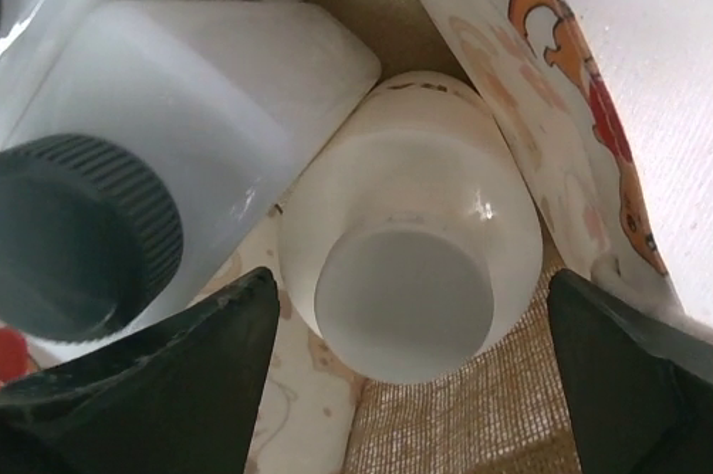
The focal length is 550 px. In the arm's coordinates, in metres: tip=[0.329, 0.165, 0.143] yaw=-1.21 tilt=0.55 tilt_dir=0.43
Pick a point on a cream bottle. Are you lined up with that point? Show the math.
Cream bottle: at (405, 254)
Where the gripper would land: (413, 279)
Gap right in the picture ~ 0.000 m
Gap up in the picture ~ 0.019 m
Picture right, in the arm's axes = (cos(yaw), sin(yaw)) = (cos(-1.21), sin(-1.21)) = (0.353, -0.936)
Picture up, in the arm's axes = (-sin(yaw), cos(yaw)) = (0.936, 0.353)
Move = gap right * picture right + gap up * picture up = 0.000 * (0.353, -0.936) + 0.019 * (0.936, 0.353) = (0.018, 0.007) m
Goal = tip + move = (0.329, 0.165) + (0.018, 0.007) = (0.347, 0.172) m
Length of the move = sqrt(0.018**2 + 0.007**2) = 0.019 m
Lined up (within 0.02 m)? 0.019 < 0.02, so yes
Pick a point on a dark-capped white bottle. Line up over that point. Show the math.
Dark-capped white bottle: at (77, 232)
Where the gripper would land: (413, 279)
Gap right in the picture ~ -0.051 m
Gap up in the picture ~ 0.033 m
Picture right, in the arm's axes = (cos(yaw), sin(yaw)) = (cos(-1.21), sin(-1.21)) = (0.353, -0.936)
Picture up, in the arm's axes = (-sin(yaw), cos(yaw)) = (0.936, 0.353)
Move = gap right * picture right + gap up * picture up = -0.051 * (0.353, -0.936) + 0.033 * (0.936, 0.353) = (0.013, 0.059) m
Goal = tip + move = (0.329, 0.165) + (0.013, 0.059) = (0.342, 0.224) m
Length of the move = sqrt(0.013**2 + 0.059**2) = 0.060 m
Lined up before the move (within 0.02 m)? 0.060 >= 0.02, so no
